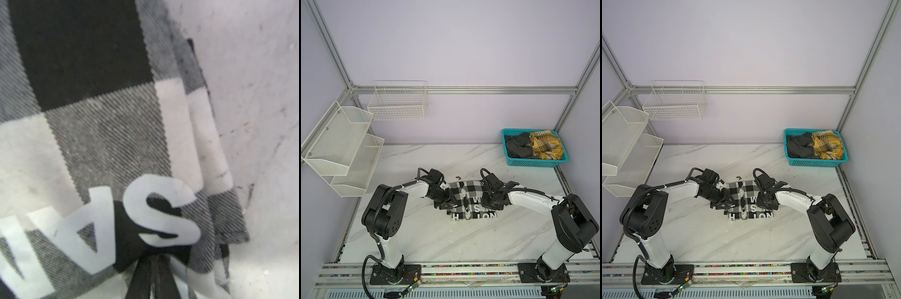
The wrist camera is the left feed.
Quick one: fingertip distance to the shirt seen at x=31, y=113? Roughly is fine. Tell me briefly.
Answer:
It measures 82 millimeters.
